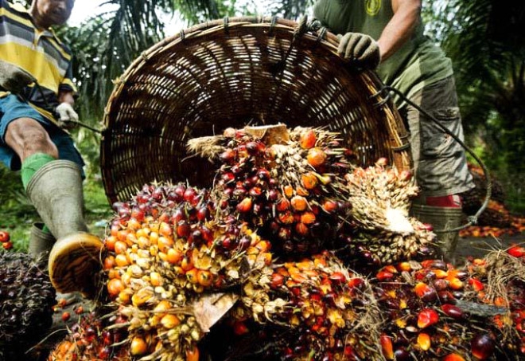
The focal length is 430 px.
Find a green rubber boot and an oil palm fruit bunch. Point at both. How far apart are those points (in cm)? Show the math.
Green rubber boot: at (66, 227), depth: about 86.8 cm
Oil palm fruit bunch: at (281, 182), depth: about 90.2 cm
Gap in the image plane: about 44.0 cm
Depth gap = 90.2 - 86.8 = 3.4 cm
Distance = sqrt(gap in the image plane^2 + depth gap^2) = sqrt(44.0^2 + 3.4^2) = 44.1 cm
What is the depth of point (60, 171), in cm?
96.0
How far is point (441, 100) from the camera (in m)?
1.315
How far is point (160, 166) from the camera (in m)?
1.334
